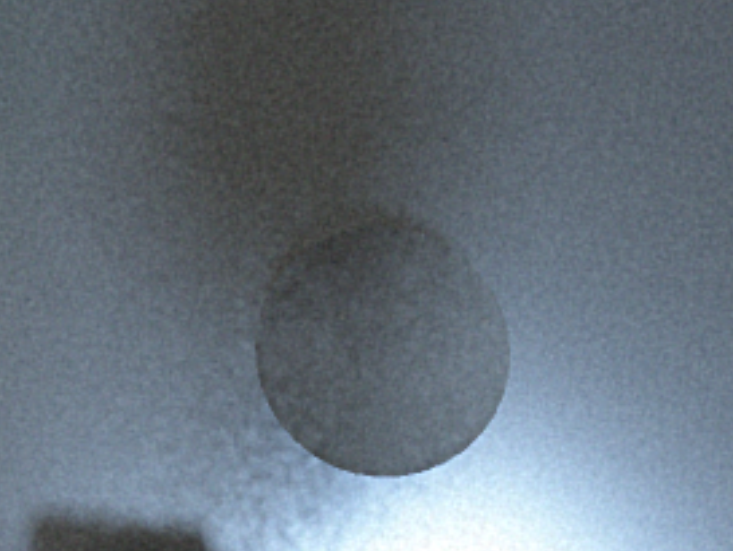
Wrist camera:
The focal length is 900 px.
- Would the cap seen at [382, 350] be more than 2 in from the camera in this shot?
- Yes
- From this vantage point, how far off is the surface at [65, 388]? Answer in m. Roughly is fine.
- 0.10 m
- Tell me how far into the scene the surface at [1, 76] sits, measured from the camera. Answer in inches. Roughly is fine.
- 4 in
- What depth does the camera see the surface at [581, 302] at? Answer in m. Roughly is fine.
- 0.10 m
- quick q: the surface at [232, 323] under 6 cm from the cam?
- No
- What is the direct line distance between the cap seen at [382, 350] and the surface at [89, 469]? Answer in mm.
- 36 mm
